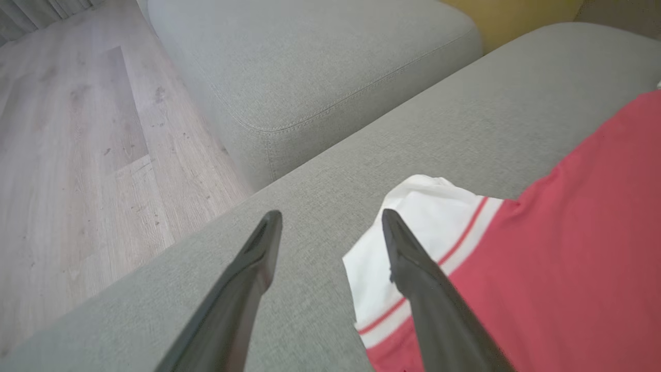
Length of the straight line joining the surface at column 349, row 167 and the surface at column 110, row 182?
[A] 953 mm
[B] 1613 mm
[A] 953 mm
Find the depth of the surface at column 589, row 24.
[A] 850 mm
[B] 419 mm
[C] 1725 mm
[B] 419 mm
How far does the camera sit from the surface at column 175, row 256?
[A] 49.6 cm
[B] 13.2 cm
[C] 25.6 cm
[C] 25.6 cm
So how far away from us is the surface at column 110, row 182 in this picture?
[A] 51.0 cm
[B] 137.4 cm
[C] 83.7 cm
[C] 83.7 cm
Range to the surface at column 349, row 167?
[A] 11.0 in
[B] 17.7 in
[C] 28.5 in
[A] 11.0 in
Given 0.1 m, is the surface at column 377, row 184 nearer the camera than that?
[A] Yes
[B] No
[B] No
